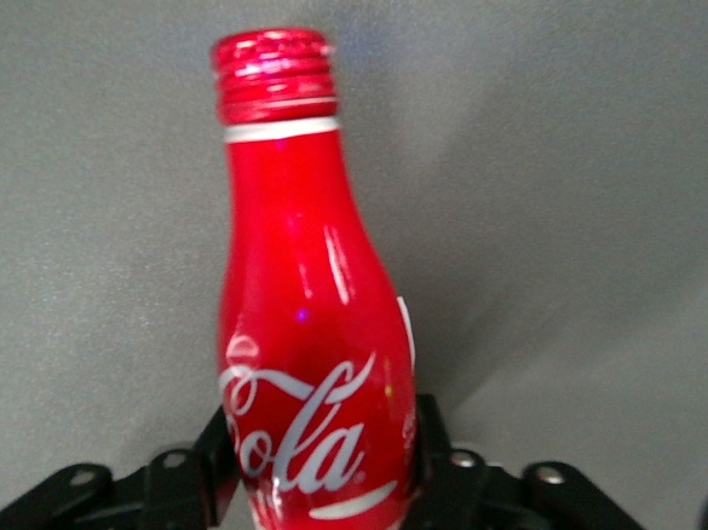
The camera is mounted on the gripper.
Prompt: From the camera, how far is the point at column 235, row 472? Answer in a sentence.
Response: It's 5.3 in away.

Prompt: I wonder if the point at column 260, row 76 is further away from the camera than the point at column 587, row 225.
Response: no

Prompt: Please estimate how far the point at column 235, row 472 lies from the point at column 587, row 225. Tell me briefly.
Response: Around 5.2 in, point to point.

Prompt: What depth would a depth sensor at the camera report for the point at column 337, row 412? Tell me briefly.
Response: About 4.3 in from the camera.

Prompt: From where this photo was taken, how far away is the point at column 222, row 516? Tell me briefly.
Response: Depth: 5.0 in.

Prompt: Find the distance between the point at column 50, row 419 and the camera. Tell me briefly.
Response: Close to 6.2 in.

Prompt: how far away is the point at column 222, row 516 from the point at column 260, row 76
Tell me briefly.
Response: About 4.5 in apart.

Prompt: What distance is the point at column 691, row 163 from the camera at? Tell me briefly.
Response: 5.6 in.

